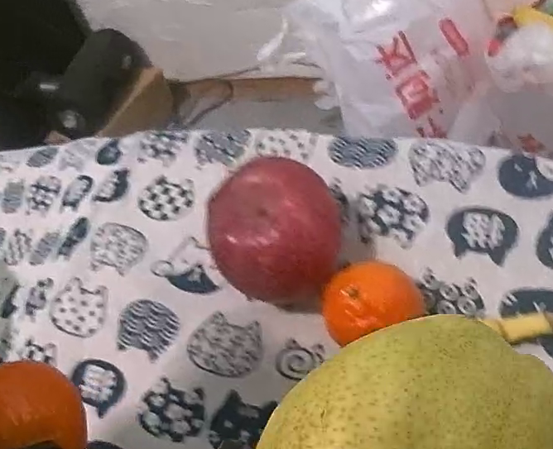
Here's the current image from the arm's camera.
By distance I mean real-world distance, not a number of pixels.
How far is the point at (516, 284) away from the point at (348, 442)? Around 20.2 cm
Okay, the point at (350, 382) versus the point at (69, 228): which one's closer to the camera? The point at (350, 382)
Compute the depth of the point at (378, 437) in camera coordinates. Around 7.8 cm
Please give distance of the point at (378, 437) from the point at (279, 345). Around 19.6 cm
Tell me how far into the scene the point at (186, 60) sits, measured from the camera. Around 104.1 cm
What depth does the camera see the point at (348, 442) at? Around 7.9 cm
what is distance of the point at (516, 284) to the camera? Around 24.6 cm
